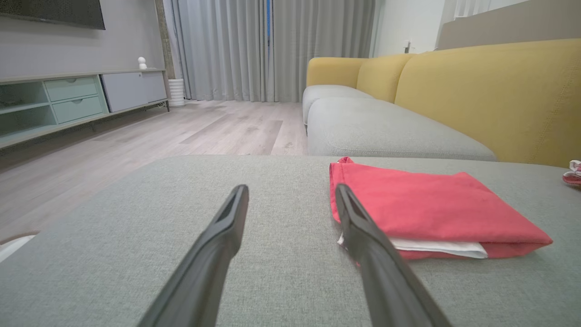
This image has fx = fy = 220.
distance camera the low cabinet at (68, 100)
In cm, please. 148.8 cm from the camera.
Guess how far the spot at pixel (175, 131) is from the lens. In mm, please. It's roughly 1946 mm from the lens.
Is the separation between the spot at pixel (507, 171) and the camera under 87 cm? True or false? true
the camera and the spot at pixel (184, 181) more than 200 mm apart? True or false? true
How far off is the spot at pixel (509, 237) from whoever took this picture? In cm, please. Depth: 21.3 cm.
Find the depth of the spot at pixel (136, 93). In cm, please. Roughly 213.1 cm.
